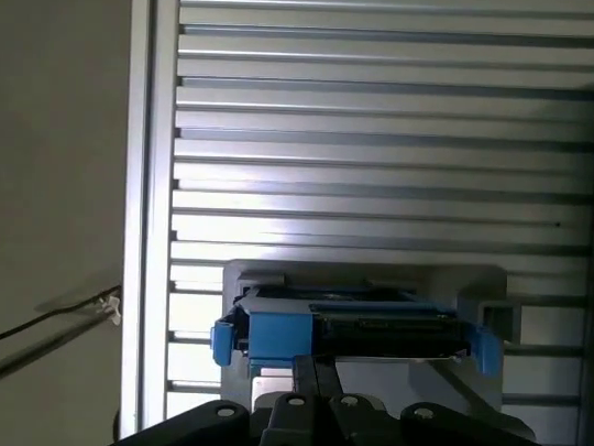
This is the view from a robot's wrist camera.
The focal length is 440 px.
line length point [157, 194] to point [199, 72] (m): 0.10
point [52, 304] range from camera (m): 1.11
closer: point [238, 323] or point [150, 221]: point [238, 323]
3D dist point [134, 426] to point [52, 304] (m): 0.94
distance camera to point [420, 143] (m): 0.34
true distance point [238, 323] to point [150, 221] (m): 0.18
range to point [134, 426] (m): 0.33
